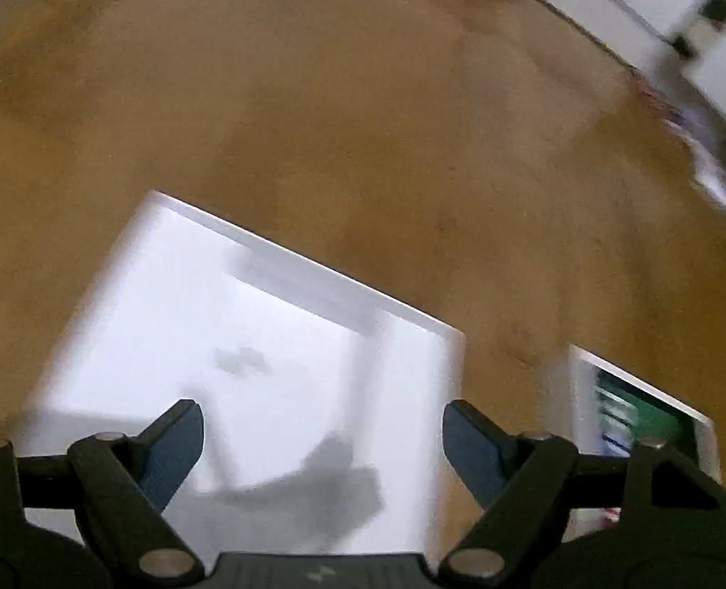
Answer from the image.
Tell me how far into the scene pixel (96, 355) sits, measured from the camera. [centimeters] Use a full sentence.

In this image, the depth of pixel (96, 355) is roughly 19.0 cm.

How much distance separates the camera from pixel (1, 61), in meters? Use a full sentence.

Relative to the camera, pixel (1, 61) sits at a depth of 0.279 m.

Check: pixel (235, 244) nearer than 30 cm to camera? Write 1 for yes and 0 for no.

1

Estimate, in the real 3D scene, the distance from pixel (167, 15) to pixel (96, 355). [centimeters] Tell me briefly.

distance from pixel (167, 15) to pixel (96, 355) is roughly 33.2 cm

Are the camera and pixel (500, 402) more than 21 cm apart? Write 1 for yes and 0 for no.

1

